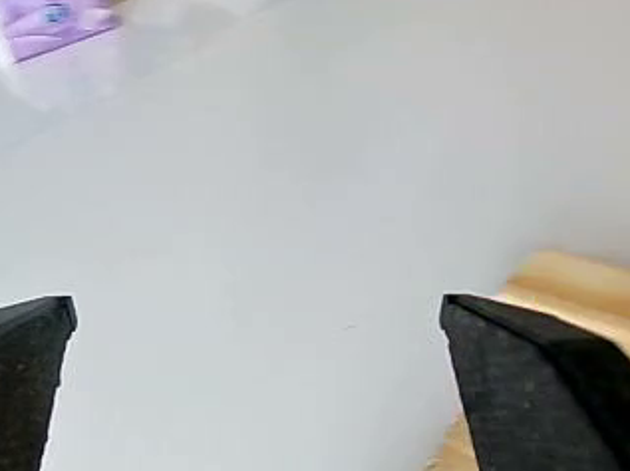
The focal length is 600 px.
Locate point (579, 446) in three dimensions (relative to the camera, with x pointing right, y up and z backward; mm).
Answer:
(27, -22, -65)

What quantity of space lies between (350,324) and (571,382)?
0.222 m

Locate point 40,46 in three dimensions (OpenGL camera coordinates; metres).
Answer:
(-0.282, 0.194, -0.602)

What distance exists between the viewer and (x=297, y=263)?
32.4cm

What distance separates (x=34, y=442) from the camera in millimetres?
80

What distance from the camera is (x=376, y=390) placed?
25.9 cm

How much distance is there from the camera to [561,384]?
0.226 ft

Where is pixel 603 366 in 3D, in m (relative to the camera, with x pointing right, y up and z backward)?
(0.031, -0.015, -0.070)

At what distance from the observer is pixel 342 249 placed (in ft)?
1.082

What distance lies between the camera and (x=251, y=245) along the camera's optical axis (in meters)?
0.339

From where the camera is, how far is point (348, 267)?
31.8cm

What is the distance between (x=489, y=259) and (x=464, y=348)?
0.231m

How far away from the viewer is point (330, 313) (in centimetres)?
29.5

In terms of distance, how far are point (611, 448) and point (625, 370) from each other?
1.1 centimetres

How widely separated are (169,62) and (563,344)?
1.755 ft

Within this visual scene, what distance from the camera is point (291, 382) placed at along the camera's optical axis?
264mm

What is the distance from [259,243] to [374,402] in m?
0.122
